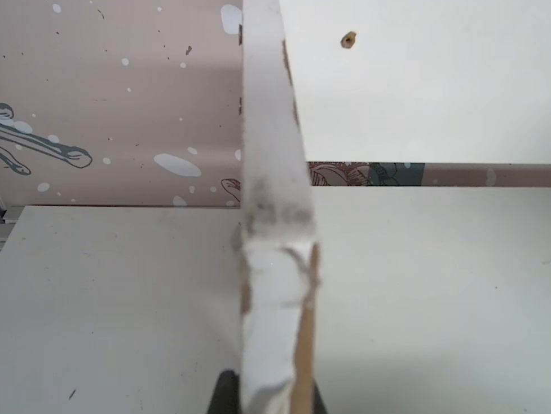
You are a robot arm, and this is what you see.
Which way and how far, horizontally and vertically, to line the fingers up with the chipped white board at (490, 68)?
You point straight at the chipped white board at (490, 68) after moving 0.089 m to the right and 0.055 m up.

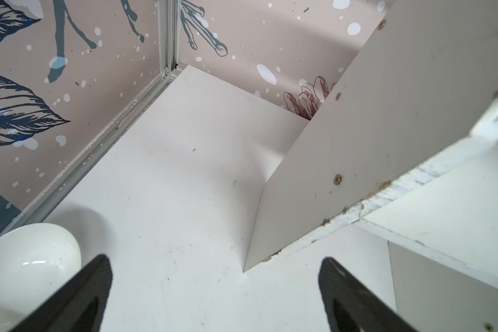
Which way and how far, horizontally and vertically, to line the fingers up with the chipped white board at (432, 87)?
You point straight at the chipped white board at (432, 87) after moving 0.107 m to the right and 0.061 m up.

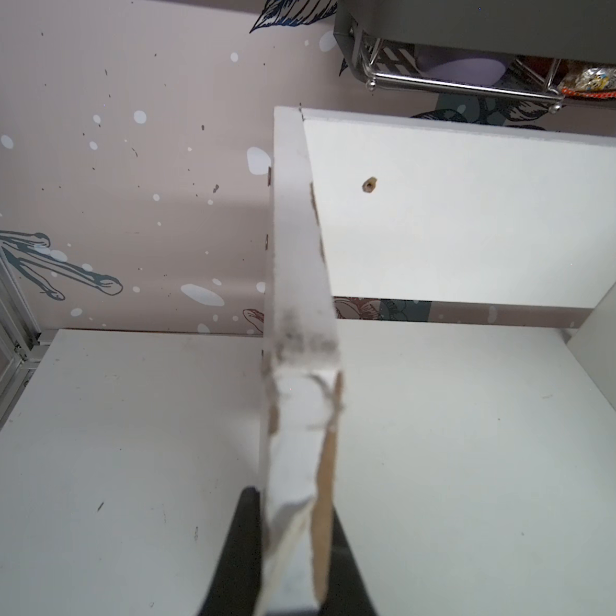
Which way and how far, horizontally and vertically, to line the fingers up with the chipped white board at (511, 216)?
You point straight at the chipped white board at (511, 216) after moving 0.099 m to the right and 0.051 m up.

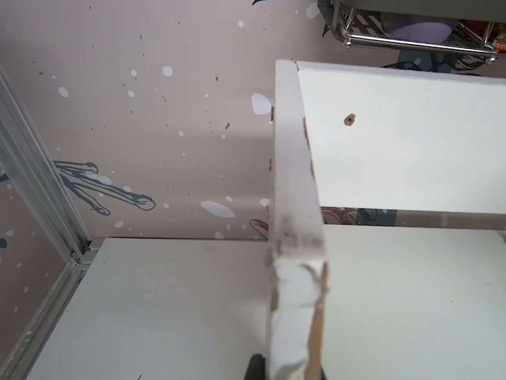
Which way and how far, horizontally and vertically, to line the fingers up with the chipped white board at (452, 143)?
You point straight at the chipped white board at (452, 143) after moving 0.094 m to the right and 0.051 m up.

